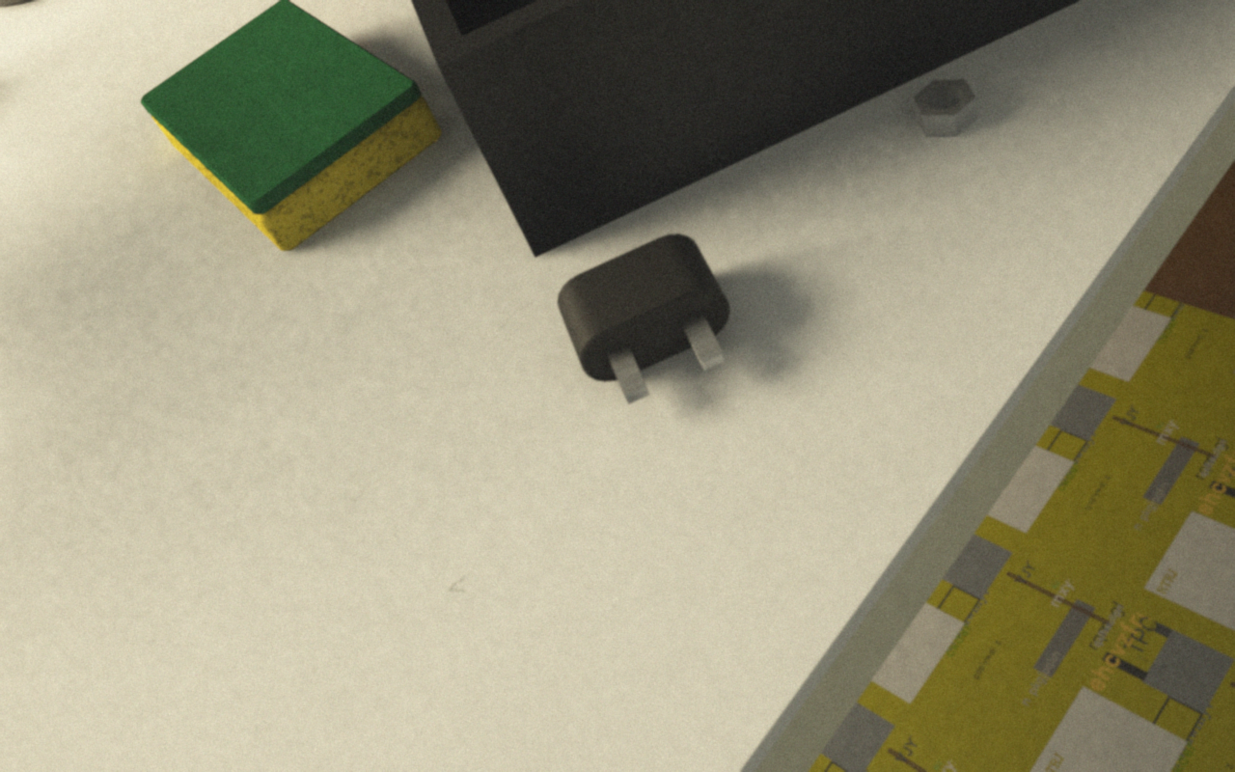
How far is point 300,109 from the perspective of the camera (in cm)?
42.6

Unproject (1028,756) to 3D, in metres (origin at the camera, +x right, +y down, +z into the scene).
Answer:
(0.399, 0.359, 1.154)

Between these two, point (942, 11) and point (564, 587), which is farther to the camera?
point (942, 11)

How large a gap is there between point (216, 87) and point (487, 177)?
12.5cm

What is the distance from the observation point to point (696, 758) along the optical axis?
0.848ft

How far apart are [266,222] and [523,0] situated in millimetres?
142

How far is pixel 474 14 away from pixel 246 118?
101 mm

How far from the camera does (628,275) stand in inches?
12.92

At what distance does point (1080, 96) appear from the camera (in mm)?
347

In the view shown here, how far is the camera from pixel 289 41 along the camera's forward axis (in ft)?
1.51

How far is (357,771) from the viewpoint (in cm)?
28.2

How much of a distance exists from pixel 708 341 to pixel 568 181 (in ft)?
0.25

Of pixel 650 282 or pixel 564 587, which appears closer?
pixel 564 587

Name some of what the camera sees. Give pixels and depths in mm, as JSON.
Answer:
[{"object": "plug", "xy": [644, 312], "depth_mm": 318}, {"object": "nut", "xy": [949, 99], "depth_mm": 359}]

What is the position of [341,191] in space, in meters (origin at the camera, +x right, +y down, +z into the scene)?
(-0.097, -0.068, 0.416)

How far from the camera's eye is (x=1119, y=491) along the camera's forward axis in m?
1.29

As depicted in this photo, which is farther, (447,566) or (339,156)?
(339,156)

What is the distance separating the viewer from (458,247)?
1.283 ft
